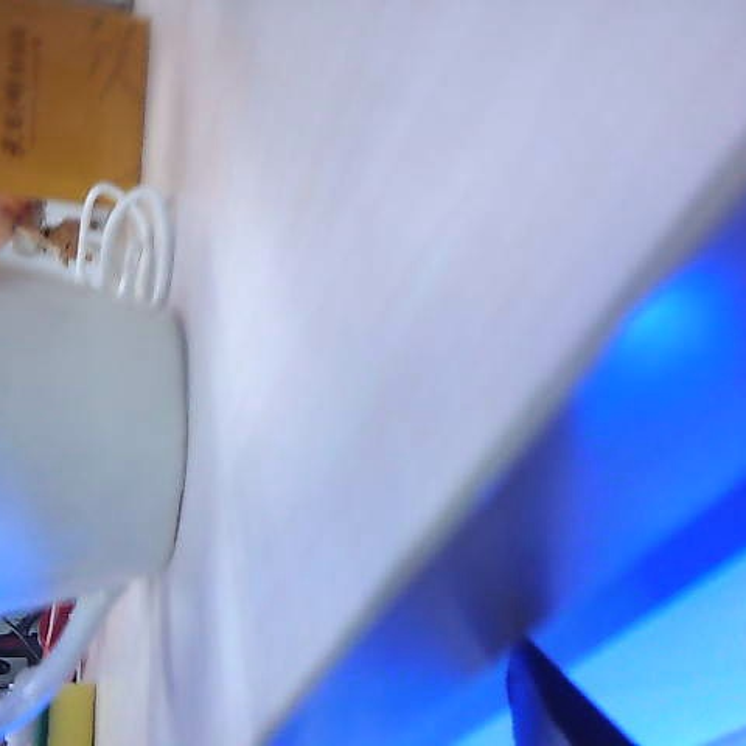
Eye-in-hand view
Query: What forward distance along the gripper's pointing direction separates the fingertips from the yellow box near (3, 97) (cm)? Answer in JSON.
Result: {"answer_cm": 24.8}
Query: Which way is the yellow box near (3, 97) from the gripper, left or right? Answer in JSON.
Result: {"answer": "left"}
